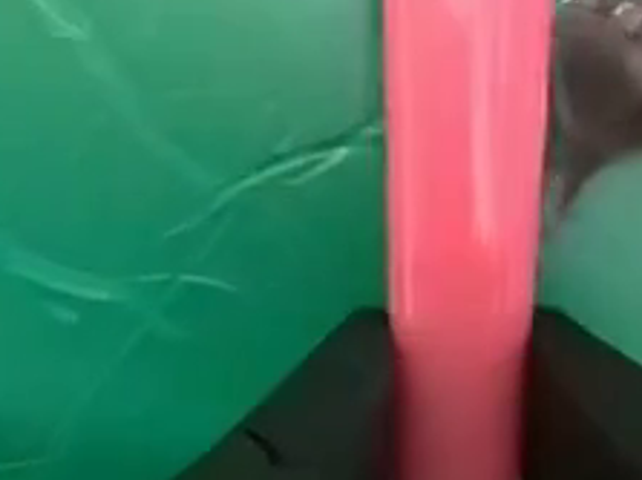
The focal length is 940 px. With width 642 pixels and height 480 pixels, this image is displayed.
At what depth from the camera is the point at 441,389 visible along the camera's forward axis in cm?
9.9

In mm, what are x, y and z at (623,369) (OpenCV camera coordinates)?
(28, 12, 86)

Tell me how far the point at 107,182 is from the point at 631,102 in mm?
67

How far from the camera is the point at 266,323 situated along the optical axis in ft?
0.39

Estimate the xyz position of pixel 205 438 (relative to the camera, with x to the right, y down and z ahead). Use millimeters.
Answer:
(-15, 25, 121)

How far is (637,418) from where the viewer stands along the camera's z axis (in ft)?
0.25

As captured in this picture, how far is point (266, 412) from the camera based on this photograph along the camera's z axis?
0.08 meters

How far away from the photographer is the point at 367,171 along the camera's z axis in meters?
0.12

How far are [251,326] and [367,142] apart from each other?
0.03 meters

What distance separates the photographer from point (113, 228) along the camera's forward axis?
0.12 metres

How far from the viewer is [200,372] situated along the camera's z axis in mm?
120

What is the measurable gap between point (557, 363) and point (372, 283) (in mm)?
34

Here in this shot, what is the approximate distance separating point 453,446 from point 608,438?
0.092 feet

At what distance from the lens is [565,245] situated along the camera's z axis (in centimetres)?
11.8

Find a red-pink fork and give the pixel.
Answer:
(470, 102)

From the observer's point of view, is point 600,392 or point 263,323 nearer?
point 600,392
